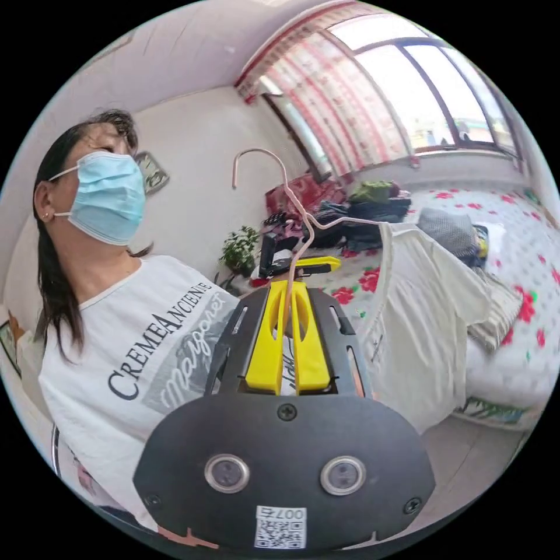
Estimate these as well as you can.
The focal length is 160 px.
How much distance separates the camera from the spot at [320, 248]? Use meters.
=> 1.279
